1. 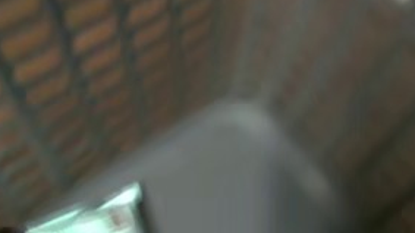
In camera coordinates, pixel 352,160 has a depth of 37.6 cm.
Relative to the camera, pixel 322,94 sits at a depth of 36.5 cm.
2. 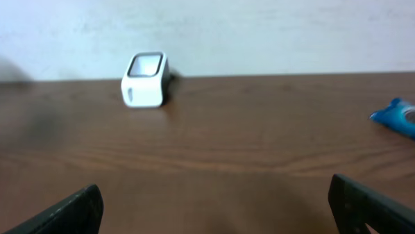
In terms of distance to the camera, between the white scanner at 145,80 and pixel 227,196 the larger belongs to the white scanner at 145,80.
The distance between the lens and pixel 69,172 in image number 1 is 36.3 cm.
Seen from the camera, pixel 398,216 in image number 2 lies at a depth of 6.1 cm.
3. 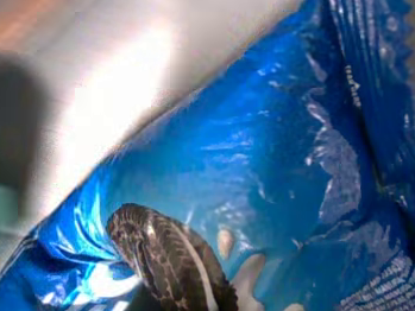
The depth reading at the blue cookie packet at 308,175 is 6.9 cm.
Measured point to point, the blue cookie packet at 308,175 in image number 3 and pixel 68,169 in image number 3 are 6.1 cm apart.
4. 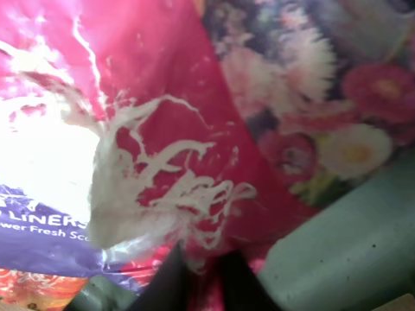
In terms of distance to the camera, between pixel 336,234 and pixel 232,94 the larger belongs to pixel 336,234.
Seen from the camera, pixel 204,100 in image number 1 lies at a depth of 42.3 cm.
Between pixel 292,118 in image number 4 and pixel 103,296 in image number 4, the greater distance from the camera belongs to pixel 103,296 in image number 4.
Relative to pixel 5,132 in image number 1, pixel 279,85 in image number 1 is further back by 11.7 cm.
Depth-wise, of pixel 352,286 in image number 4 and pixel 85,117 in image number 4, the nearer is pixel 85,117 in image number 4.
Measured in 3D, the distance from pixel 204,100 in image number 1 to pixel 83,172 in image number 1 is 12.0 cm.
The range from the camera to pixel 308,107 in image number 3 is 7.0 cm.
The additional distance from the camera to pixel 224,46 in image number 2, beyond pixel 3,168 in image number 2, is 20.2 cm.
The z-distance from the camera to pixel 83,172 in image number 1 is 37.6 cm.
